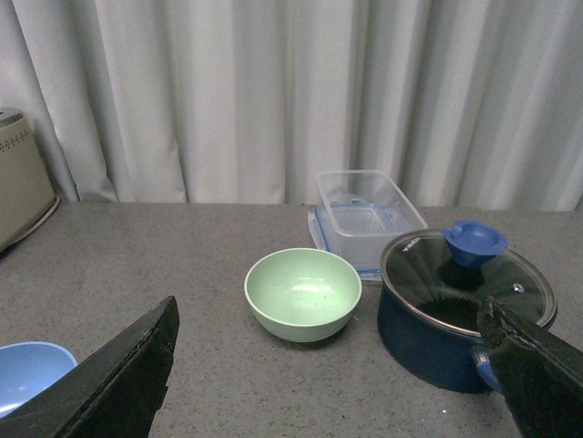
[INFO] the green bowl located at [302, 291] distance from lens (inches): 18.8
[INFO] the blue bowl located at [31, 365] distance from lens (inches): 13.9
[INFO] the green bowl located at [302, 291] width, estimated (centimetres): 13.1
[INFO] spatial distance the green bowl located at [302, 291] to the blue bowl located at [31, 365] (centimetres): 30.2
